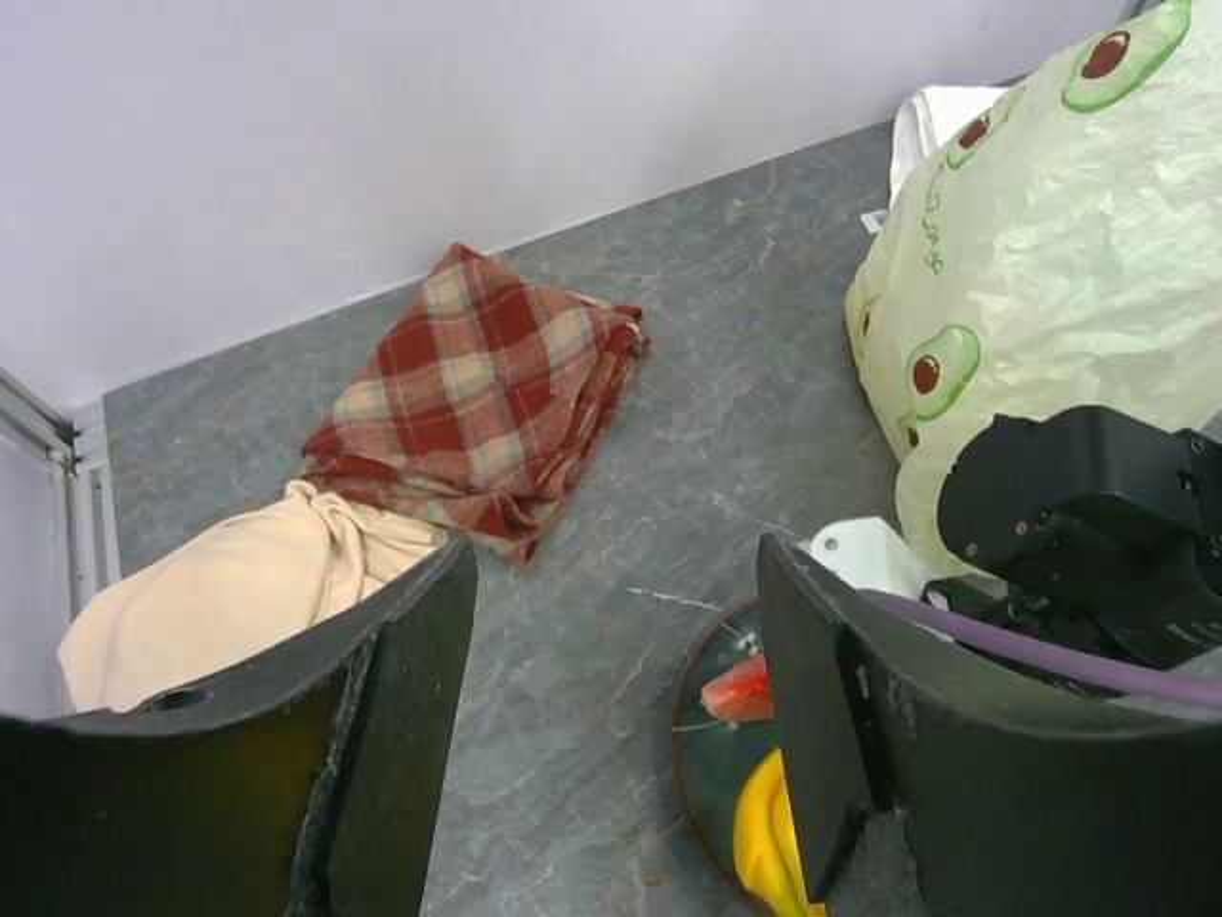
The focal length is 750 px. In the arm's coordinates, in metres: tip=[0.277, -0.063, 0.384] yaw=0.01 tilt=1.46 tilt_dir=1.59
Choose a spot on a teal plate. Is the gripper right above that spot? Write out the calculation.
Teal plate: pixel (715, 759)
Spot straight below the gripper: (665, 820)
Gap right in the picture ~ 0.032 m
Gap up in the picture ~ 0.032 m
Picture right, in the arm's axes = (cos(yaw), sin(yaw)) = (cos(0.01), sin(0.01)) = (1.000, 0.010)
Picture up, in the arm's axes = (-sin(yaw), cos(yaw)) = (-0.010, 1.000)
Move = gap right * picture right + gap up * picture up = 0.032 * (1.000, 0.010) + 0.032 * (-0.010, 1.000) = (0.032, 0.032) m
Target = tip + move = (0.277, -0.063) + (0.032, 0.032) = (0.309, -0.031) m
Length of the move = sqrt(0.032**2 + 0.032**2) = 0.045 m
Lined up (within 0.02 m)? 0.045 >= 0.02, so no
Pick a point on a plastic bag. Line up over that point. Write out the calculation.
Plastic bag: pixel (1041, 272)
Spot straight below the gripper: (665, 820)
Gap right in the picture ~ 0.204 m
Gap up in the picture ~ 0.217 m
Picture right, in the arm's axes = (cos(yaw), sin(yaw)) = (cos(0.01), sin(0.01)) = (1.000, 0.010)
Picture up, in the arm's axes = (-sin(yaw), cos(yaw)) = (-0.010, 1.000)
Move = gap right * picture right + gap up * picture up = 0.204 * (1.000, 0.010) + 0.217 * (-0.010, 1.000) = (0.202, 0.219) m
Target = tip + move = (0.277, -0.063) + (0.202, 0.219) = (0.479, 0.156) m
Length of the move = sqrt(0.202**2 + 0.219**2) = 0.298 m
Lined up to begin with (within 0.02 m)? 0.298 >= 0.02, so no
